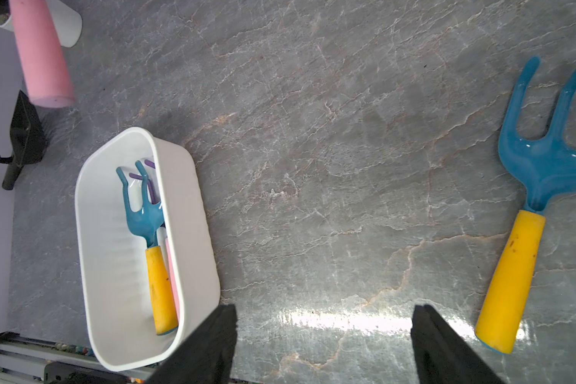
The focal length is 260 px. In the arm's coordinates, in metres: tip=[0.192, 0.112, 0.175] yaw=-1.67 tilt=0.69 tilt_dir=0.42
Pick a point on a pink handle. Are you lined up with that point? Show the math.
Pink handle: at (50, 92)
Spot straight below the gripper: (386, 253)
Error right in the image ≈ -0.205 m
Error up in the image ≈ 0.113 m
Image right, in the arm's axes = (cos(yaw), sin(yaw)) = (cos(-1.67), sin(-1.67)) = (-0.099, -0.995)
Image up, in the arm's axes = (-sin(yaw), cos(yaw)) = (0.995, -0.099)
Move = error right × image right + error up × image up = -0.205 × (-0.099, -0.995) + 0.113 × (0.995, -0.099) = (0.133, 0.193) m
Target = tip + move = (0.192, 0.112) + (0.133, 0.193) = (0.325, 0.305) m
Length of the move = √(0.133² + 0.193²) = 0.234 m
Lined up (within 0.02 m)? 0.234 ≥ 0.02, so no
